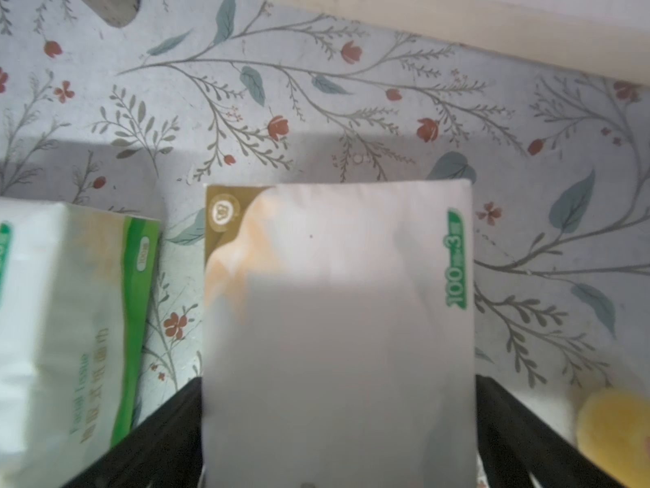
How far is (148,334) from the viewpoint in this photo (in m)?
0.15

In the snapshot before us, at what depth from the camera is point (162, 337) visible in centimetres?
15.3

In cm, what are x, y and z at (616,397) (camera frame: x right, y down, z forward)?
(12.1, 5.9, 10.6)

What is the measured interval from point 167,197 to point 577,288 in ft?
0.70

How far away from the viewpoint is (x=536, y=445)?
6.8 centimetres

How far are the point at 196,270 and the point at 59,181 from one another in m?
0.10

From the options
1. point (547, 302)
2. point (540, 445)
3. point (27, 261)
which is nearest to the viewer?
point (540, 445)

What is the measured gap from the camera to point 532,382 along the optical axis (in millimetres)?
123

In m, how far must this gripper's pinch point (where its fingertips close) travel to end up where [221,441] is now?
0.04

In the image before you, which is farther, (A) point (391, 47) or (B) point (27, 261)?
(A) point (391, 47)

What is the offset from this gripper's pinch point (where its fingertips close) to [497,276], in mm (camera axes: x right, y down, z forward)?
(78, -34, 32)

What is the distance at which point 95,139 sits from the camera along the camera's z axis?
163 mm

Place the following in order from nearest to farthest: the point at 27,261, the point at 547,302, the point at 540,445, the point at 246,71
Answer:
the point at 540,445, the point at 27,261, the point at 547,302, the point at 246,71

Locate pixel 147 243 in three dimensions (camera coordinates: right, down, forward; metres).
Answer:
(-0.088, 0.000, 0.142)

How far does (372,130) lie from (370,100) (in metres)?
0.01

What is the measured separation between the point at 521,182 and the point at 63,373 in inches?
8.30

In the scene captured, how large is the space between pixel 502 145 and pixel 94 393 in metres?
0.22

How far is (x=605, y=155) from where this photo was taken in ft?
0.40

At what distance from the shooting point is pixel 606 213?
0.12 m

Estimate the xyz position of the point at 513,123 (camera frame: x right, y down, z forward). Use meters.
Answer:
(0.095, -0.057, 0.130)

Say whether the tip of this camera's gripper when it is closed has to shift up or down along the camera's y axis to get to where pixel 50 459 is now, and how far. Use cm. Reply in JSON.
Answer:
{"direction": "down", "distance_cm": 2.6}

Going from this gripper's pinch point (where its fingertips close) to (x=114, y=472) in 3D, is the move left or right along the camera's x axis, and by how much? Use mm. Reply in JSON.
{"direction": "left", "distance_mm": 50}

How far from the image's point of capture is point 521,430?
0.07 m

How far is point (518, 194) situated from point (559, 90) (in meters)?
0.05

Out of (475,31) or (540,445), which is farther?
(475,31)

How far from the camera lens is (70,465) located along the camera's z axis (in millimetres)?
118

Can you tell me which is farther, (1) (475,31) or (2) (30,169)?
(2) (30,169)
